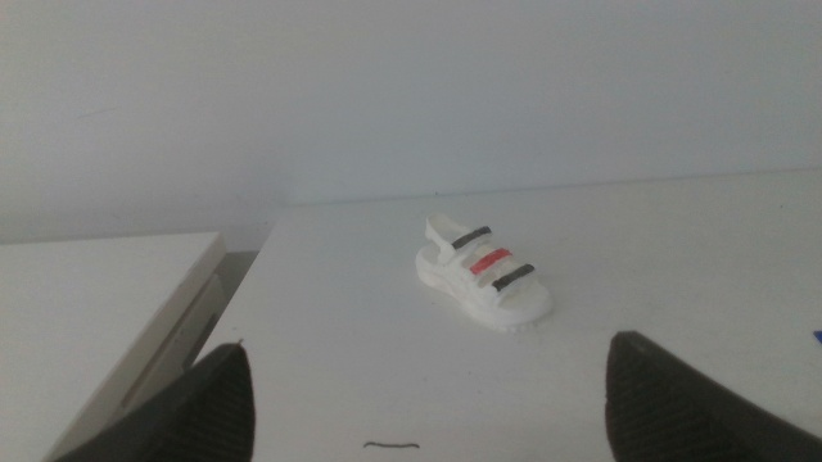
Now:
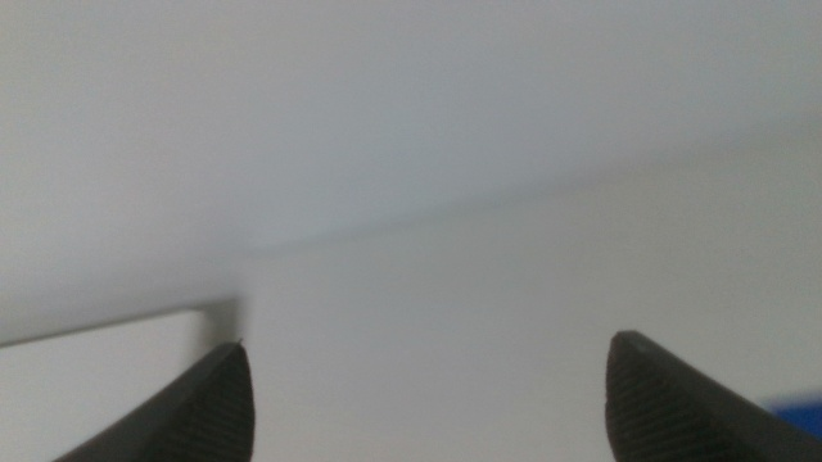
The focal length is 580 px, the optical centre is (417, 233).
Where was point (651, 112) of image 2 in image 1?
[687, 98]
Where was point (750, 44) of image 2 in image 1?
[786, 38]
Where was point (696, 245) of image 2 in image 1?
[727, 218]
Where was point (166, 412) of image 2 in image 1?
on the gripper
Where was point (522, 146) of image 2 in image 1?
[555, 115]
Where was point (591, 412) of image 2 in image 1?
[603, 321]
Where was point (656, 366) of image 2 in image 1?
on the gripper
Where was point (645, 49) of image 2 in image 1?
[684, 26]
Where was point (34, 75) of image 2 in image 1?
out of view
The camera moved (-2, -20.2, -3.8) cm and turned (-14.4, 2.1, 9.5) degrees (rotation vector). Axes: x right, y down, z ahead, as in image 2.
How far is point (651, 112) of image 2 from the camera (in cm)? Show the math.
In image 1: (687, 98)
Lens distortion: small
Corrected for the turn = (687, 98) rotated by (14.4, -2.1, -9.5) degrees = (648, -112)
Disparity in y = -112 − 112 = -224 px
Pixels from centre = -112 − 233 = -345 px
Depth = (focal length × move down − pixels from centre × move ahead) / disparity = (580 × (-20.2) − (-345) × (-3.8)) / (-224) = (-11716 − 1311) / (-224) = -13027 / (-224) = 58.2 cm
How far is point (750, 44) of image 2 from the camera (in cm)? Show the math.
In image 1: (786, 38)
Lens distortion: small
Corrected for the turn = (786, 38) rotated by (14.4, -2.1, -9.5) degrees = (753, -203)
Disparity in y = -203 − 44 = -247 px
Pixels from centre = -203 − 233 = -436 px
Depth = (focal length × move down − pixels from centre × move ahead) / disparity = (580 × (-20.2) − (-436) × (-3.8)) / (-247) = (-11716 − 1656.8) / (-247) = -13372.8 / (-247) = 54.1 cm
